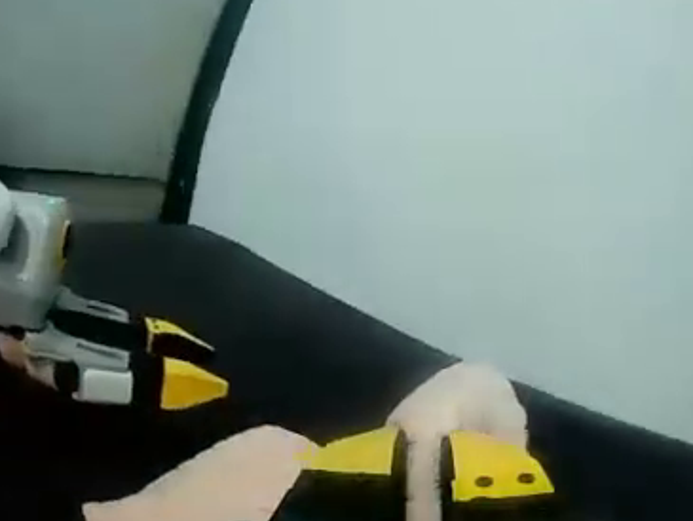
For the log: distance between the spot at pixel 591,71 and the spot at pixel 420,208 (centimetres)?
Somewhere around 33.1 cm.

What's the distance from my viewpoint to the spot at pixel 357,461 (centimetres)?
8.9 cm, roughly.

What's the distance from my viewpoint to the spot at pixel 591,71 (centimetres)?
Approximately 43.9 cm.

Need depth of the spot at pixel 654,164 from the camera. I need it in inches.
Close to 16.0 in.

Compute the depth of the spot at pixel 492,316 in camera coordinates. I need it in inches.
I'd say 21.6 in.

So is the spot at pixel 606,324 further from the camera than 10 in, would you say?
Yes

